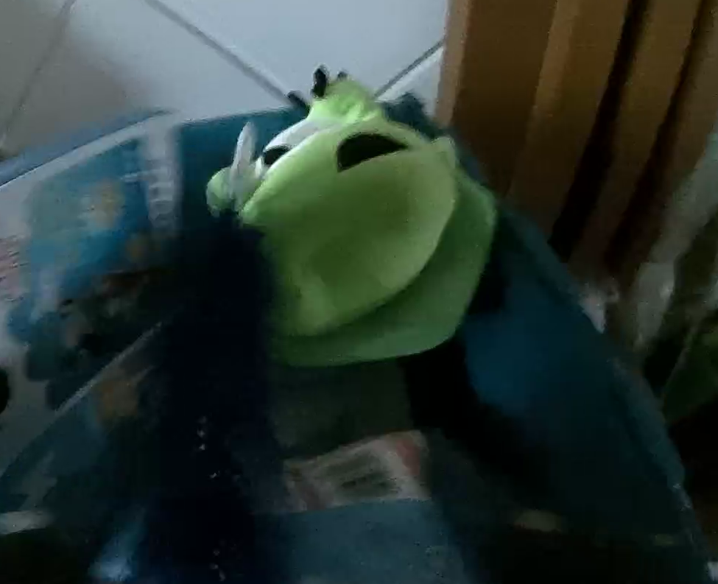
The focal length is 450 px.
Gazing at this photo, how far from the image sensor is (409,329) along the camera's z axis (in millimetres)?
257

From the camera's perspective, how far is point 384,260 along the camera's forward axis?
0.233 meters

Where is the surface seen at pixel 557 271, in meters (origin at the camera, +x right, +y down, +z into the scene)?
(0.117, -0.012, 0.249)

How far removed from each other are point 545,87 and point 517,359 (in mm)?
411

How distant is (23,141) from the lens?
0.520 m

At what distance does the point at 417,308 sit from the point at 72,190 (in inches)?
7.27

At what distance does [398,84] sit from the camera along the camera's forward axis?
605 mm

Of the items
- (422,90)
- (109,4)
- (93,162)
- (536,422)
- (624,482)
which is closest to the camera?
(93,162)

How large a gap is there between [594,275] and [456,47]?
0.492 meters

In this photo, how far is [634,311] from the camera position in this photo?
87.2 centimetres

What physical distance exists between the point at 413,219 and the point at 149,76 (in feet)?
1.615

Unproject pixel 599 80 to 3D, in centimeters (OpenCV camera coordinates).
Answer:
(31.7, -26.4, 47.8)

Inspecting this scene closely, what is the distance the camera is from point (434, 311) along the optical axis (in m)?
0.258

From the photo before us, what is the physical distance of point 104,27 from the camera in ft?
1.470

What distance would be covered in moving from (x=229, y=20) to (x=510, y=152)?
0.414 metres

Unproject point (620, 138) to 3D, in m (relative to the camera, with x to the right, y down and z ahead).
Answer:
(0.384, -0.216, 0.550)

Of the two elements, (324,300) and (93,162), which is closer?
(93,162)

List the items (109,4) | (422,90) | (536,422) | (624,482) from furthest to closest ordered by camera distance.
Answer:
1. (422,90)
2. (109,4)
3. (536,422)
4. (624,482)

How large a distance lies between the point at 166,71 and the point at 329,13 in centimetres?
23.0

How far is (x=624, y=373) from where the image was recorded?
0.663 ft

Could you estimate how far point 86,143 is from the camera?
134 millimetres

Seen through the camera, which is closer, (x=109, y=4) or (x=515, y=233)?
(x=515, y=233)

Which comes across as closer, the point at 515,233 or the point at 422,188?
the point at 422,188
